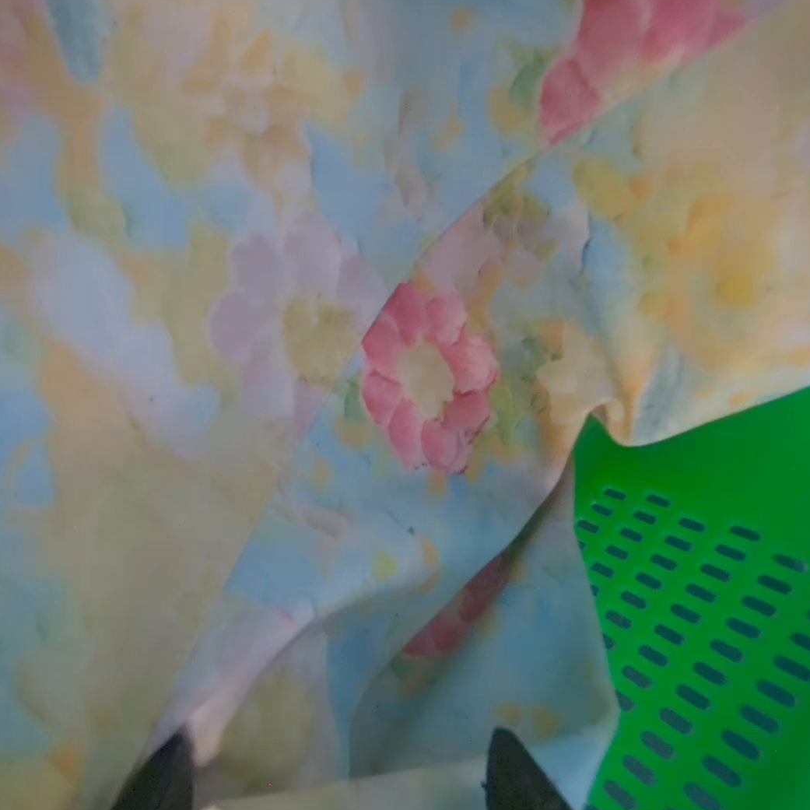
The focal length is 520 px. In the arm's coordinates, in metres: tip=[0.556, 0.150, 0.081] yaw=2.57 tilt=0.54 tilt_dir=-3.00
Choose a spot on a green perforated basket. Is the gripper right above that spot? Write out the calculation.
Green perforated basket: pixel (806, 545)
Where the gripper would land: (307, 702)
Error right in the picture ≈ 0.127 m
Error up in the picture ≈ 0.022 m
Picture right, in the arm's axes = (cos(yaw), sin(yaw)) = (cos(2.57), sin(2.57)) = (-0.841, 0.541)
Picture up, in the arm's axes = (-sin(yaw), cos(yaw)) = (-0.541, -0.841)
Move = error right × picture right + error up × picture up = 0.127 × (-0.841, 0.541) + 0.022 × (-0.541, -0.841) = (-0.119, 0.050) m
Goal = tip + move = (0.556, 0.150) + (-0.119, 0.050) = (0.437, 0.200) m
Distance to move = √((-0.119)² + 0.050²) = 0.129 m
Lined up (within 0.02 m)? 0.129 ≥ 0.02, so no
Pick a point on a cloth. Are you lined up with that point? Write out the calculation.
Cloth: pixel (142, 282)
Where the gripper would land: (307, 702)
Error right in the picture ≈ -0.028 m
Error up in the picture ≈ 0.078 m
Picture right, in the arm's axes = (cos(yaw), sin(yaw)) = (cos(2.57), sin(2.57)) = (-0.841, 0.541)
Picture up, in the arm's axes = (-sin(yaw), cos(yaw)) = (-0.541, -0.841)
Move = error right × picture right + error up × picture up = -0.028 × (-0.841, 0.541) + 0.078 × (-0.541, -0.841) = (-0.019, -0.081) m
Goal = tip + move = (0.556, 0.150) + (-0.019, -0.081) = (0.537, 0.069) m
Distance to move = √((-0.019)² + (-0.081)²) = 0.083 m
Lined up (within 0.02 m)? 0.083 ≥ 0.02, so no
